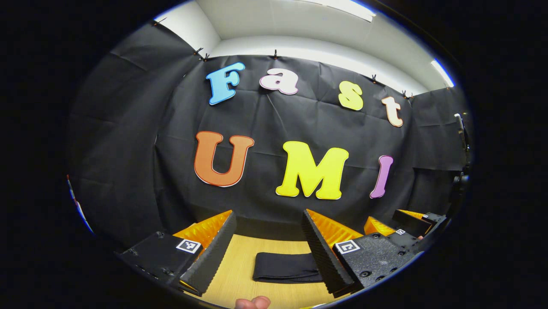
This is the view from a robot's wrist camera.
The surface at [233, 57] and the surface at [226, 196] sit about 965 millimetres from each other.
The estimated distance from the surface at [335, 103] to the surface at [262, 170] is 570 millimetres.
As the crow flies, the surface at [255, 255] to the surface at [215, 141] is 668 millimetres.
The distance from the camera to the surface at [262, 170] comes out to 624 millimetres.
The surface at [255, 255] and the surface at [335, 103] differ in depth, and the closer of them is the surface at [255, 255].
